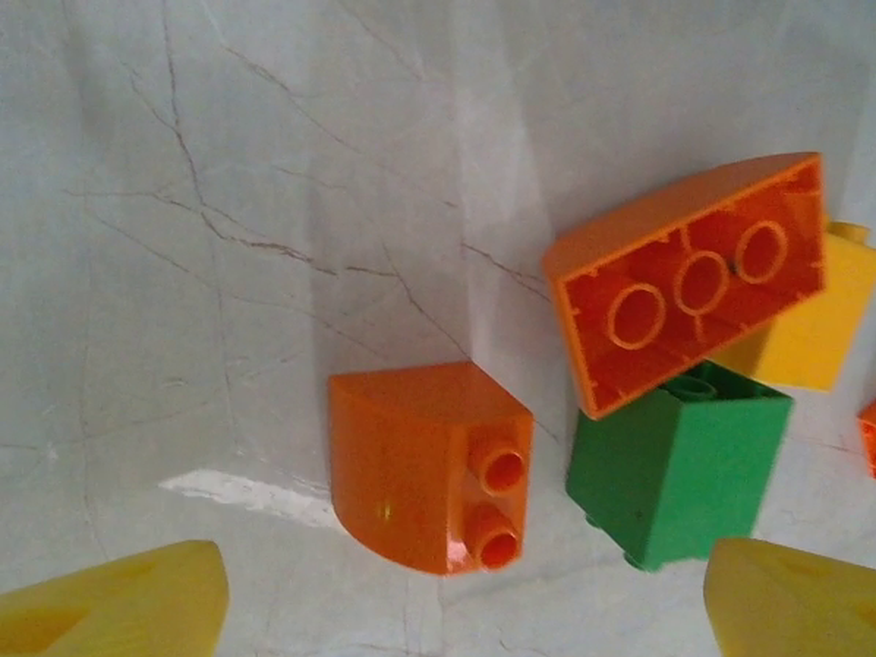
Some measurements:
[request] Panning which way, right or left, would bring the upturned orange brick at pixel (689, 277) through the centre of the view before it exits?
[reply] right
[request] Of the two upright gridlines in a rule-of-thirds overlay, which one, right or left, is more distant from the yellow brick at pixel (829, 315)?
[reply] left
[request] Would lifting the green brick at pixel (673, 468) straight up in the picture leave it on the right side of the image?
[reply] yes
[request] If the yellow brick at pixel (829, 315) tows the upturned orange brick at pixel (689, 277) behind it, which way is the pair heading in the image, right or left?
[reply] right
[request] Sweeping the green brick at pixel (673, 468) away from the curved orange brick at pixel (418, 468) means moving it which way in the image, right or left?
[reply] right
